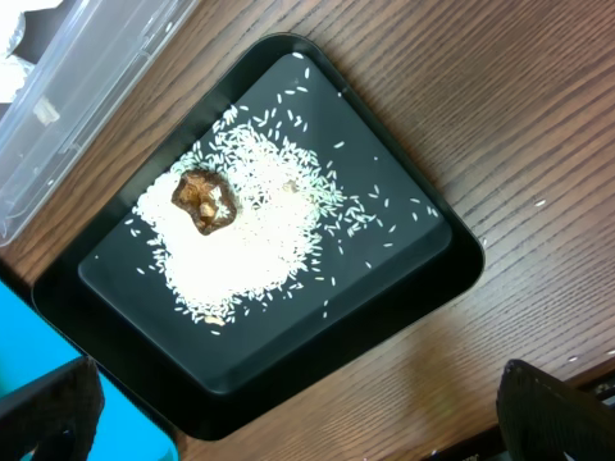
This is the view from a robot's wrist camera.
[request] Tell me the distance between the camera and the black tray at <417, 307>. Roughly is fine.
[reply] 0.27 m
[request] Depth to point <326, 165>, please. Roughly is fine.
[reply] 0.27 m
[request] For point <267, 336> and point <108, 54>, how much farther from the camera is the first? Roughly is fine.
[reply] 0.10 m
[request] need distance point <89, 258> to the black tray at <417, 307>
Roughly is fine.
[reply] 0.25 m
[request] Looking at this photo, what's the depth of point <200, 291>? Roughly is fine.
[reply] 0.32 m
